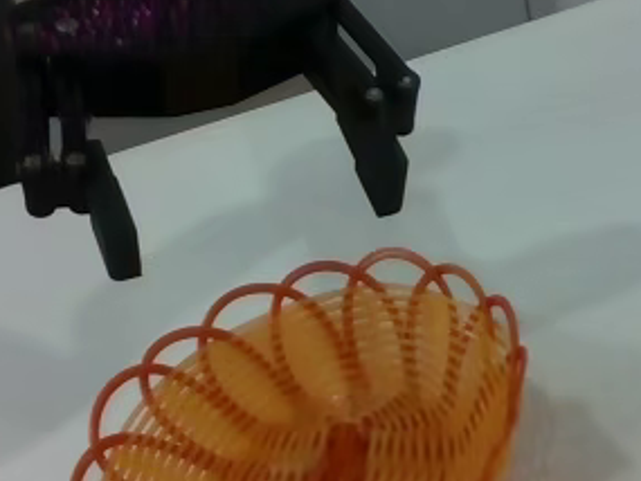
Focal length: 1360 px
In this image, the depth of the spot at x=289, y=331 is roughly 18.7in.
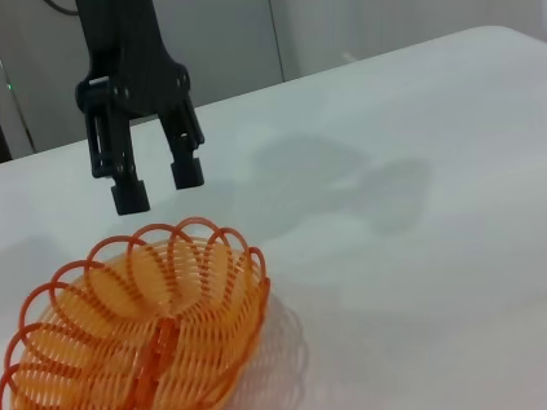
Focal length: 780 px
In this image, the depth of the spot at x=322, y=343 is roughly 18.0in.
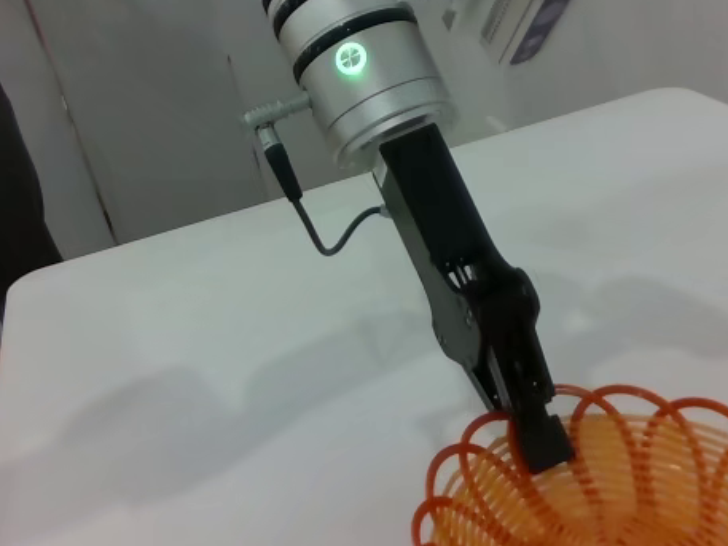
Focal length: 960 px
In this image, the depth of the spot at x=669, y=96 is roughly 34.1in.
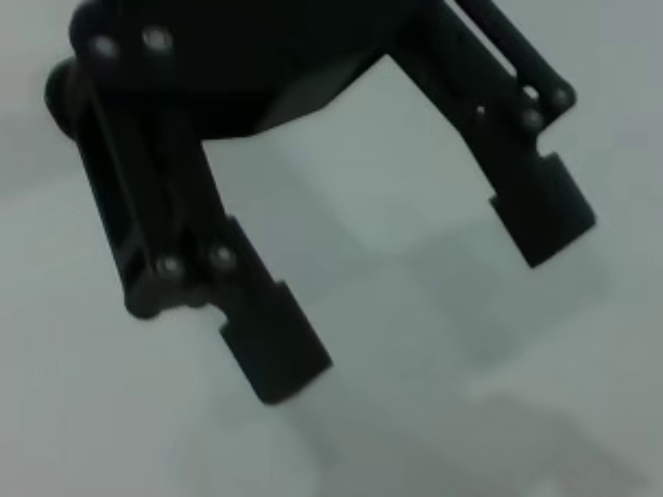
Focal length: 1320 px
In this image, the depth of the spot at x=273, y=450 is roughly 15.7in.
